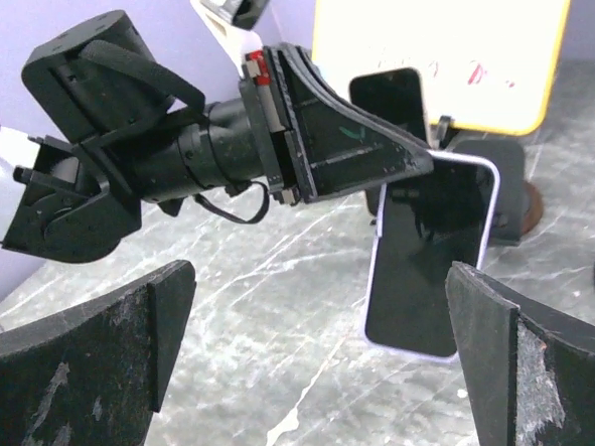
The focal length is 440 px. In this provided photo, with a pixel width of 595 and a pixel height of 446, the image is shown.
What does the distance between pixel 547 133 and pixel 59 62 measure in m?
0.485

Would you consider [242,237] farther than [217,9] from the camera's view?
Yes

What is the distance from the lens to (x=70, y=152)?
1.021ft

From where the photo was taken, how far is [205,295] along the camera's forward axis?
1.703ft

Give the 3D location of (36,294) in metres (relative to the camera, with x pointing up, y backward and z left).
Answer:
(-0.101, -0.650, 0.368)

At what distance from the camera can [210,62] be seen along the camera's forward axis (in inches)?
32.53

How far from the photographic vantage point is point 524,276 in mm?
379

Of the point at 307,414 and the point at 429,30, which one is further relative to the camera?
the point at 429,30

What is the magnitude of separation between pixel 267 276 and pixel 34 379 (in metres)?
0.427

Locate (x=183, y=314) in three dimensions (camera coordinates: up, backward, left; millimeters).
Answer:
(-30, -146, 37)

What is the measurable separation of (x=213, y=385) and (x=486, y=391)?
0.368 meters

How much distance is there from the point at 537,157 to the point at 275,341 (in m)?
0.349

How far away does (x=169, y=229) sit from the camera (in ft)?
2.089

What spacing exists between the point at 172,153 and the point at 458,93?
1.194ft

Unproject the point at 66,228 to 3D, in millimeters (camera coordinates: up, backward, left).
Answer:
(-3, -296, 149)

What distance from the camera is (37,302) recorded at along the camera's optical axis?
2.090 feet

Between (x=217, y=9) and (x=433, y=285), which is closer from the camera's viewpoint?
(x=217, y=9)

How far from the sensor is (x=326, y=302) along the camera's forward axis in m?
0.446

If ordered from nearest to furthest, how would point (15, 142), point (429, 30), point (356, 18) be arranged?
point (15, 142), point (429, 30), point (356, 18)

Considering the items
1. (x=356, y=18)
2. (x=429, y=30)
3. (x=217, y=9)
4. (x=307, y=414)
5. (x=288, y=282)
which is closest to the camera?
(x=217, y=9)

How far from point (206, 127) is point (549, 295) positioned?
310 millimetres

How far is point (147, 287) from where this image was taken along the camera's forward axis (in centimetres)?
12.0

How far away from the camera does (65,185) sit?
0.944ft
